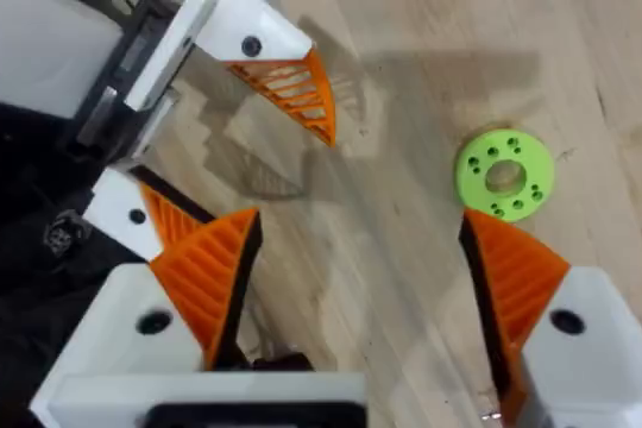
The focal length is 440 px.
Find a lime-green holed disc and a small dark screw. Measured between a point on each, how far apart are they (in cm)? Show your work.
Lime-green holed disc: at (502, 144), depth ≈ 39.3 cm
Small dark screw: at (251, 43), depth ≈ 23.5 cm
Offset across the image ≈ 19.4 cm
Depth offset = 39.3 - 23.5 = 15.8 cm
Straight-line distance = √(offset across the image² + depth offset²) = √(19.4² + 15.8²) = 25.0 cm
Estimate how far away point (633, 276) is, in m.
0.44
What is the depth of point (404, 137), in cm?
41.8
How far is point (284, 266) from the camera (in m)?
0.47
